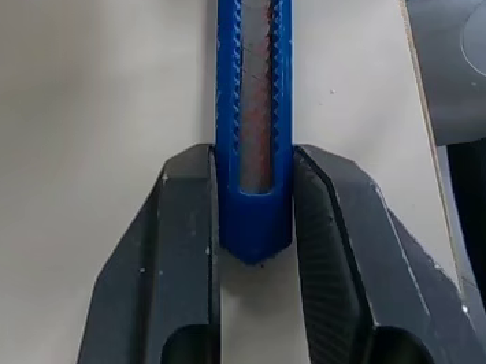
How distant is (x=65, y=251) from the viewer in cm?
10.3

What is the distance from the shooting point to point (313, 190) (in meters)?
0.084

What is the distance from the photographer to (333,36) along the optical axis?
13.0 centimetres

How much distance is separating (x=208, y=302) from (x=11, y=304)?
5.3 centimetres

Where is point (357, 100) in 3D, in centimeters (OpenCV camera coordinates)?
(2.6, -1.9, 12.6)

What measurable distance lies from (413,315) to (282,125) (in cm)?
5.1

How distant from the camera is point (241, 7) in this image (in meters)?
0.117

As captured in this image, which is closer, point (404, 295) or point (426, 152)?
point (404, 295)

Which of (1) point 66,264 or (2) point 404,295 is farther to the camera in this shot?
(1) point 66,264

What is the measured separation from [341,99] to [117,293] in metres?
0.077

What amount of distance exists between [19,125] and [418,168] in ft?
0.286

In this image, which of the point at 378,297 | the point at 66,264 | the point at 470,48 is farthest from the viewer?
the point at 470,48

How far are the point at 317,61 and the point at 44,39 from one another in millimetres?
63

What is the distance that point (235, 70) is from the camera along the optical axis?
11.1 cm

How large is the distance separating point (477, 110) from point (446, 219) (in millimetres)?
199

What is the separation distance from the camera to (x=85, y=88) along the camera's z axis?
114 mm

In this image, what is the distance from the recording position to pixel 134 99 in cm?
11.5

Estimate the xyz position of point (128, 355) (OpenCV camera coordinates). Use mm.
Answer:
(-13, 19, 61)

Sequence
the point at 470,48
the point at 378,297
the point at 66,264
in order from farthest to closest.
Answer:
the point at 470,48 → the point at 66,264 → the point at 378,297

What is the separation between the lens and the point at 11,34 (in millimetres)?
115

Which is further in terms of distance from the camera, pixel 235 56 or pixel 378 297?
pixel 235 56

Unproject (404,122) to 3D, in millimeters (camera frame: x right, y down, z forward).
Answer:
(37, -14, 127)

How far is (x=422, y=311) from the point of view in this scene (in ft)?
0.209
